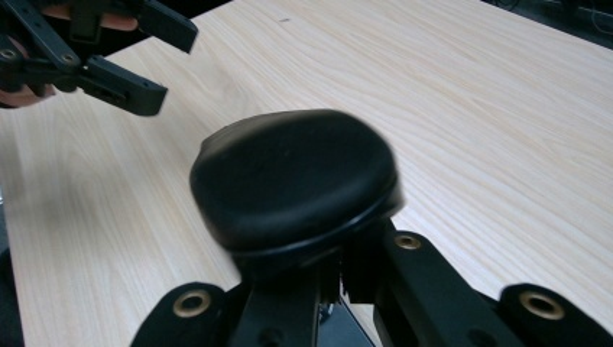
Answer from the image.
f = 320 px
* **the handle at (295, 180) z-depth:** 7.3 cm
* **pixel (52, 153) z-depth:** 33.2 cm
* **pixel (276, 184) z-depth:** 7.3 cm
